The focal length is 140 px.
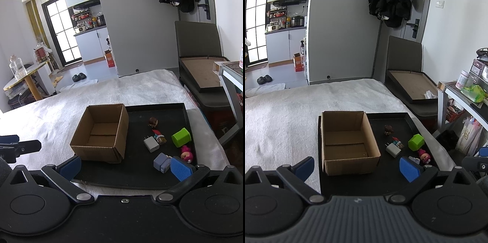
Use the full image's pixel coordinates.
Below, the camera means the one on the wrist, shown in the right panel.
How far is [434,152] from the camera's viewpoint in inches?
20.57

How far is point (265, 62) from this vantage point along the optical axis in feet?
7.638

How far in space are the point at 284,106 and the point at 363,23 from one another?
1.478 meters

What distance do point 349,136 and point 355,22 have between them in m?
1.557

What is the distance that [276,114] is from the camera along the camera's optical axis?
22.39 inches

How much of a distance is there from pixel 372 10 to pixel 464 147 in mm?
1507

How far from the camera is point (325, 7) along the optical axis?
1.131m

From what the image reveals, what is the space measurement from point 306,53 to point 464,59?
1730 millimetres

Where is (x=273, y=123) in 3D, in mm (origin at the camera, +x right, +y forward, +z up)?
(-404, 515, -8)

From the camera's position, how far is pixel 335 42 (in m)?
1.481

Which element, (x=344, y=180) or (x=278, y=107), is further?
(x=278, y=107)

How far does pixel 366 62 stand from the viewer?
1.864 metres

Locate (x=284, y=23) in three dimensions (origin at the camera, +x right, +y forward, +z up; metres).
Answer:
(-1.596, 1.901, 1.985)

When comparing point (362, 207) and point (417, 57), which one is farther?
point (417, 57)

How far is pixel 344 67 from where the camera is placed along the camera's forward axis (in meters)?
1.783

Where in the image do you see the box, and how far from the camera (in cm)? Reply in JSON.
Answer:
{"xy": [347, 143], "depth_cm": 48.6}

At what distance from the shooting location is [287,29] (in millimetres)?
1868

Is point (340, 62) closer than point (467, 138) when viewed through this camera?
No
